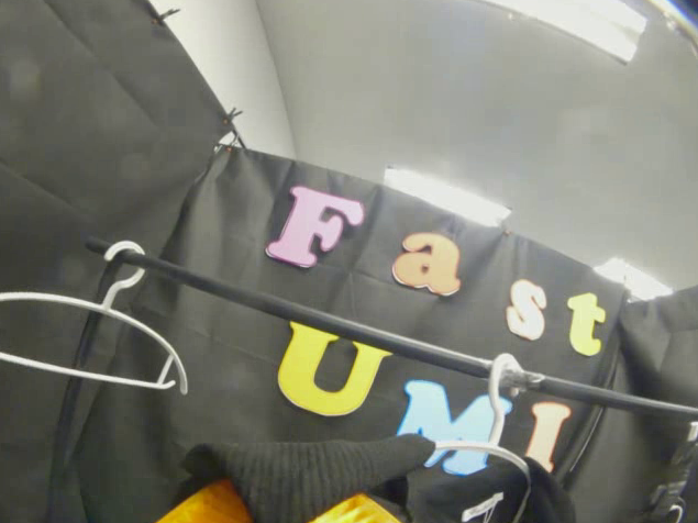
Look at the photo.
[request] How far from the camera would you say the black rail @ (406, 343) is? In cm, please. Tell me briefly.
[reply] Depth: 31.8 cm.
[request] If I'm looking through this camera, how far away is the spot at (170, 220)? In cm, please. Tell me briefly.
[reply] 115.4 cm, roughly.
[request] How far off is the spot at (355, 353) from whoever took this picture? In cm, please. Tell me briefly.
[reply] I'd estimate 103.8 cm.
